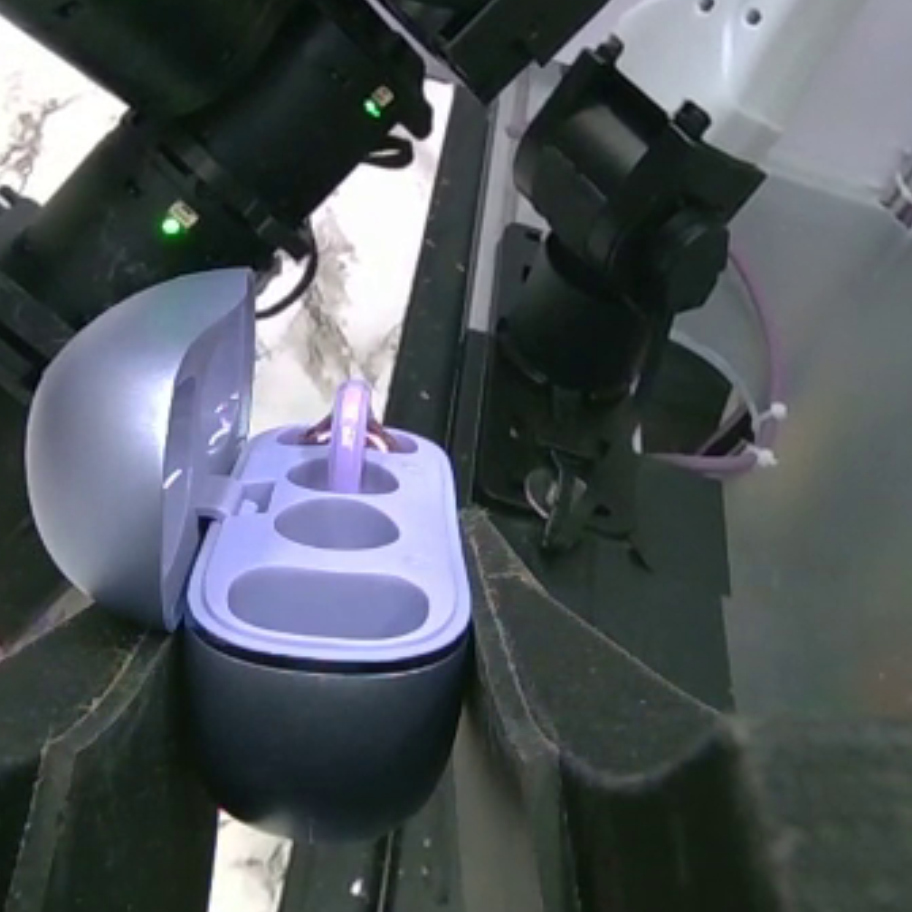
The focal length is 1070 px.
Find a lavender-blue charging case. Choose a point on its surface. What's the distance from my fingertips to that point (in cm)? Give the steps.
Where the fingertips would meet: pixel (341, 538), depth ≈ 14.9 cm
Lavender-blue charging case: pixel (321, 601), depth ≈ 10.2 cm
Forward = object depth - fingertip depth = 10.2 - 14.9 = -4.7 cm
Right of the fingertips ≈ 0.0 cm
Down from the fingertips ≈ 0.0 cm
Straight-line distance = sqrt(forward^2 + right^2 + down^2) = sqrt((-4.7)^2 + 0.0^2 + 0.0^2) = 4.7 cm
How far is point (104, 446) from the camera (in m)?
0.092
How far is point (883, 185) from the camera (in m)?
0.724
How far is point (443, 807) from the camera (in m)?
0.344
